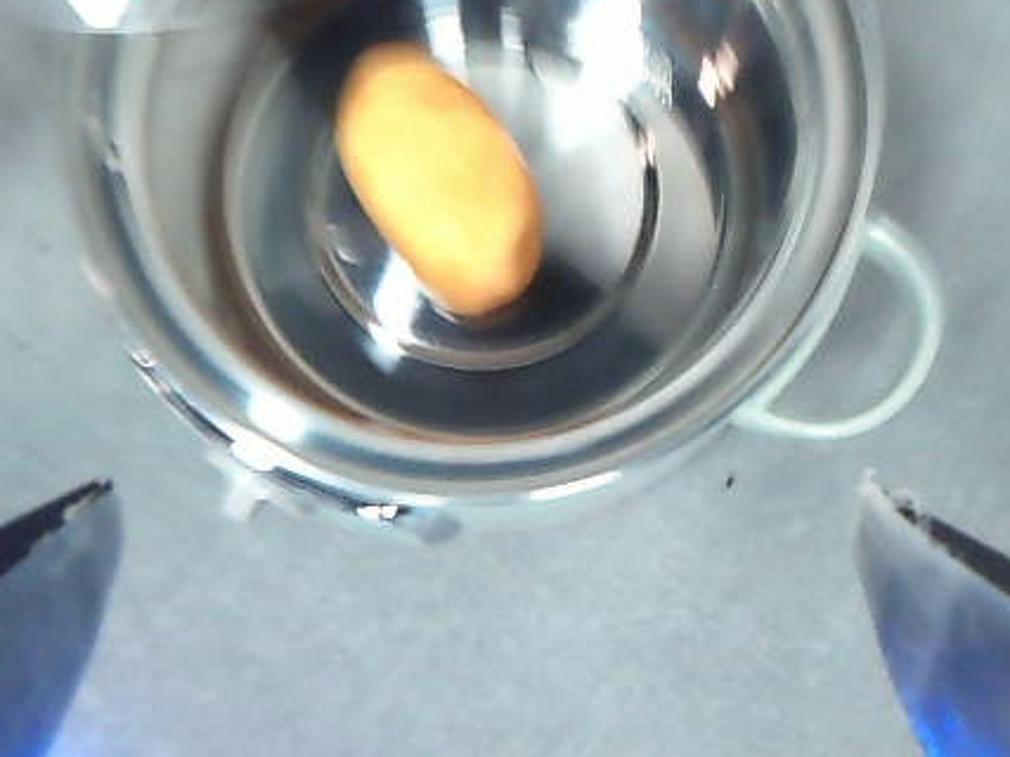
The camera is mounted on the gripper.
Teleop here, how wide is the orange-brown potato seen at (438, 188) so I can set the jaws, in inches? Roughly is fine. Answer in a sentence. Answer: The real width of the orange-brown potato seen at (438, 188) is roughly 2 in.
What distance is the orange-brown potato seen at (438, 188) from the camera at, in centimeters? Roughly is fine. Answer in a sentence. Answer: The depth of the orange-brown potato seen at (438, 188) is 34 cm.
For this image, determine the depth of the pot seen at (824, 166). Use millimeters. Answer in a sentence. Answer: From the viewpoint of this photo, the pot seen at (824, 166) is 318 mm away.
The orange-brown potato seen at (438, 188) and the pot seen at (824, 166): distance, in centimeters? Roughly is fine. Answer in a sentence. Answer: The direct distance between the orange-brown potato seen at (438, 188) and the pot seen at (824, 166) works out to 12 cm.
